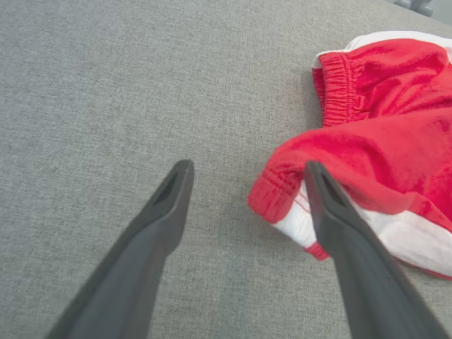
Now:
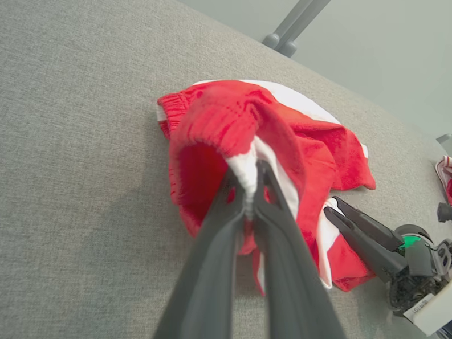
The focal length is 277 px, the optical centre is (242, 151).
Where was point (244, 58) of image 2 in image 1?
[388, 24]
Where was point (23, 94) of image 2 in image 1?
[191, 76]
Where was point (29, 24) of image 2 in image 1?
[187, 12]
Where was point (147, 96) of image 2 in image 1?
[296, 70]
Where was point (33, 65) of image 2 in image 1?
[195, 48]
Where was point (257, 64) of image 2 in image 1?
[404, 28]
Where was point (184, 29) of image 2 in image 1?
out of view
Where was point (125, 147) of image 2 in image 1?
[281, 123]
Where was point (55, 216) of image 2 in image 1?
[227, 187]
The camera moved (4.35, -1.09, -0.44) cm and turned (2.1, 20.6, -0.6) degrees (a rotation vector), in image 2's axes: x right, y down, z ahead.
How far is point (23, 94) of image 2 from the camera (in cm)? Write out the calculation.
Same point in image 1: (191, 76)
Lens distortion: too large to triangulate
Estimated depth: about 18.5 cm
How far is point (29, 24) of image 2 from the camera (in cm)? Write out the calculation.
Same point in image 1: (187, 12)
Lens distortion: too large to triangulate
Estimated depth: about 21.3 cm
